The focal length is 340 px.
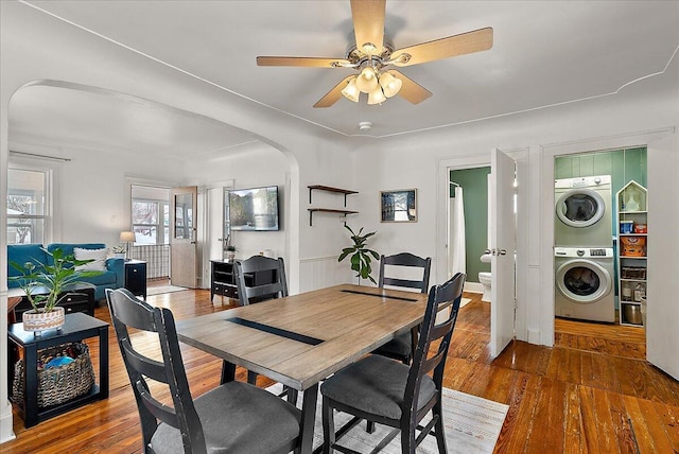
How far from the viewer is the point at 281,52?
222cm

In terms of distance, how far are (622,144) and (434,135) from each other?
5.81 ft

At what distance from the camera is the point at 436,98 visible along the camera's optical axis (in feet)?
9.71

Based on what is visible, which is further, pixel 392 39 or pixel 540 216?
pixel 540 216

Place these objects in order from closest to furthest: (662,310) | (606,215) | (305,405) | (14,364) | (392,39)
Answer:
(305,405) < (392,39) < (14,364) < (662,310) < (606,215)

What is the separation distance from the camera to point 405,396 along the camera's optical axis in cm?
139

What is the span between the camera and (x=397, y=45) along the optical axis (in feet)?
6.87

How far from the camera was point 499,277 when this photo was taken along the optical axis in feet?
10.4

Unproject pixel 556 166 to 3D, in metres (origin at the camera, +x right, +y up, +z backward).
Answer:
(2.96, 0.83, -4.60)

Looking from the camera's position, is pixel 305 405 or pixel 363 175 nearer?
pixel 305 405

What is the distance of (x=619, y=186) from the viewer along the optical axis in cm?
429

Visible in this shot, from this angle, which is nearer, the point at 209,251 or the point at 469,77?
the point at 469,77

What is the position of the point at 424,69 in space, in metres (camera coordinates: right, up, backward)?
(0.62, 1.13, -2.43)

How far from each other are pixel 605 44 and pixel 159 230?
8.22m

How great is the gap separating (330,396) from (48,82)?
248 centimetres

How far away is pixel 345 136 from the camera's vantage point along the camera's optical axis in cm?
416

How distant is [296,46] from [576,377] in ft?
10.8

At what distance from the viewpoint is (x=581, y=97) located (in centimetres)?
289

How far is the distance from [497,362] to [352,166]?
305 cm

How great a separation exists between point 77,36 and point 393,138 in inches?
125

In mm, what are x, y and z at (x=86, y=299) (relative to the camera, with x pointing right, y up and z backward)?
(-3081, -885, -4102)

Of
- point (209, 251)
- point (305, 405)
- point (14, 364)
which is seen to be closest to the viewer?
point (305, 405)

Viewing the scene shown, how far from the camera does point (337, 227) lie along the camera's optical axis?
4.65m
